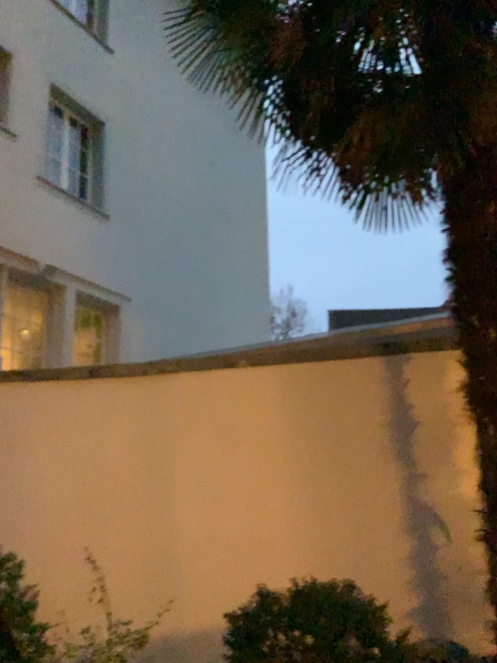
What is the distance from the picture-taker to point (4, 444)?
4645 millimetres

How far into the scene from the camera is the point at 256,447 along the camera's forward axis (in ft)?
13.8

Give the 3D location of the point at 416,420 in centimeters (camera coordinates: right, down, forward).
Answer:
(105, 56, 397)

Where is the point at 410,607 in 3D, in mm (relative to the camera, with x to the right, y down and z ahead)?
(933, 1587, 3653)

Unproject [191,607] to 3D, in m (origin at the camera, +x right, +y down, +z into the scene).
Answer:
(-0.36, 1.71, 3.92)

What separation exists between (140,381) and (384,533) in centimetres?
192

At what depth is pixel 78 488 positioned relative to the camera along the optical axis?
174 inches

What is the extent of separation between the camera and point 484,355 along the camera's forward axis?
3.24 metres

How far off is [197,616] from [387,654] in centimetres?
183

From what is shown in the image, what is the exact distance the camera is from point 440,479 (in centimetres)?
386

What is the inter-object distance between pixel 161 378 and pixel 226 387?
1.59 ft

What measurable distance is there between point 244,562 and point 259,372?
1.22 m

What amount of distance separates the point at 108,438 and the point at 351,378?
5.76ft

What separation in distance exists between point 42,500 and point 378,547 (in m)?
2.31

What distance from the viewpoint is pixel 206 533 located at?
4.11m

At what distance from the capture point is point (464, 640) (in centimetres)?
352

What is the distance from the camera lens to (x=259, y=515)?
4.07m

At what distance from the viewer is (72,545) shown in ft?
14.0
